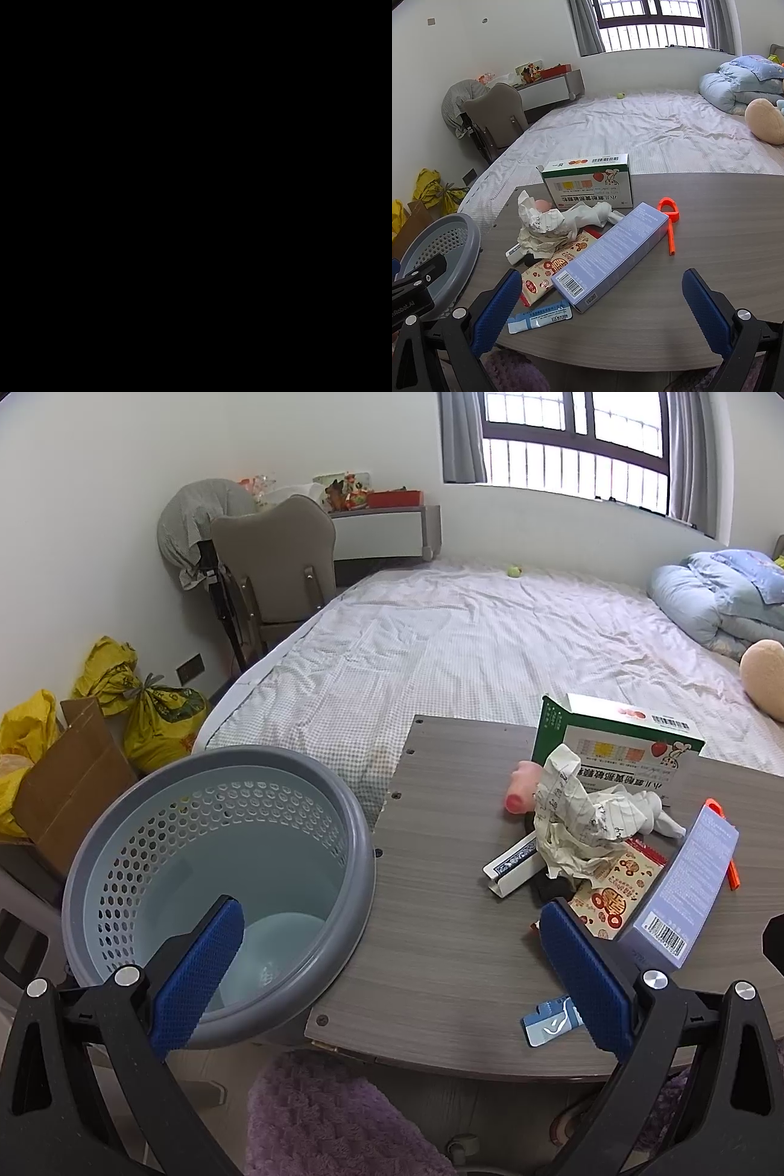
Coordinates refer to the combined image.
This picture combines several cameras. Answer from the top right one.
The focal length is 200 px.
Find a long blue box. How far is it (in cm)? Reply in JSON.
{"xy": [613, 253], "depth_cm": 21.3}
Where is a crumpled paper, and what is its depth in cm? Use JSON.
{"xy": [544, 228], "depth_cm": 23.3}
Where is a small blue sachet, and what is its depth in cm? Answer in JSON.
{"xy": [540, 318], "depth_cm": 20.1}
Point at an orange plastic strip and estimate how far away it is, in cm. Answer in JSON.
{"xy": [671, 226], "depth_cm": 25.2}
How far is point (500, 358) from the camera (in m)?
0.366
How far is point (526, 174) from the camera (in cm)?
64.6
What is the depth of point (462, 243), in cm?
40.9
